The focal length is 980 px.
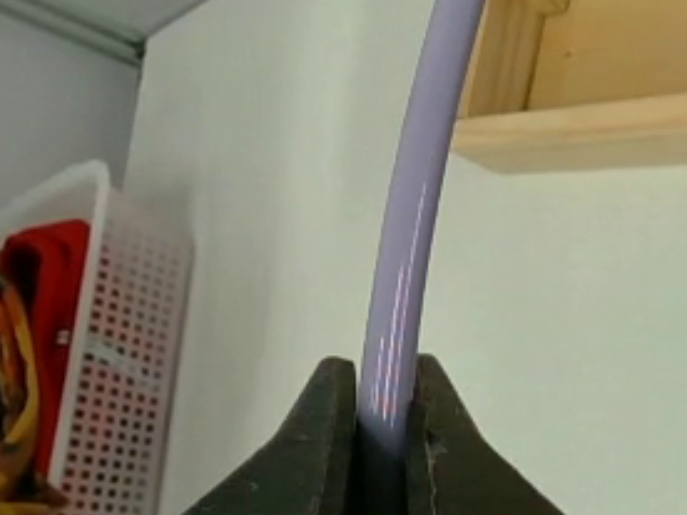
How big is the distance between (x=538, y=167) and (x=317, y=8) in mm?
316

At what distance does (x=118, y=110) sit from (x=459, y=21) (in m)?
1.01

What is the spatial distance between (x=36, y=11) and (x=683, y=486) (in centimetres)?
83.7

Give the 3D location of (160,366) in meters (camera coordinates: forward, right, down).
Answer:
(0.786, -0.143, 0.086)

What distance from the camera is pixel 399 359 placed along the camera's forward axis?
0.12 m

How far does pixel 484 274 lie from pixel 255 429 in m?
0.23

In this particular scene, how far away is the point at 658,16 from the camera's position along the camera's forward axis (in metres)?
0.50

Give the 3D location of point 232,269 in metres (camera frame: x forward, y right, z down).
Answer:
(0.777, -0.086, 0.009)

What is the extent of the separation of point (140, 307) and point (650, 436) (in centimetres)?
44.8

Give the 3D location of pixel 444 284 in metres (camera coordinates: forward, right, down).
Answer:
(0.585, 0.061, 0.016)

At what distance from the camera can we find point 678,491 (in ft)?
1.41

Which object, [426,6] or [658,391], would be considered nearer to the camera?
[658,391]

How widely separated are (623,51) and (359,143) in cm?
22.4

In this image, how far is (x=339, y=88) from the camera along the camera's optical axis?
0.73 meters

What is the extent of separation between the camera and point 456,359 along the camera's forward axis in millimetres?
561

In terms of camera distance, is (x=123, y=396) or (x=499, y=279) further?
(x=123, y=396)

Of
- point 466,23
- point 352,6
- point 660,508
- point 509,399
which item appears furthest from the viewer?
point 352,6

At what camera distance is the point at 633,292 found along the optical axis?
0.48 metres

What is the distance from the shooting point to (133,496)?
2.469 ft

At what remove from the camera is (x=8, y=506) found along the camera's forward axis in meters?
0.66

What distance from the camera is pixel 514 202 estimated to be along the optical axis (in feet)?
1.83

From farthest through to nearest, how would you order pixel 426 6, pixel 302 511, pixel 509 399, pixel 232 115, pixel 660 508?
pixel 232 115 > pixel 426 6 > pixel 509 399 > pixel 660 508 > pixel 302 511
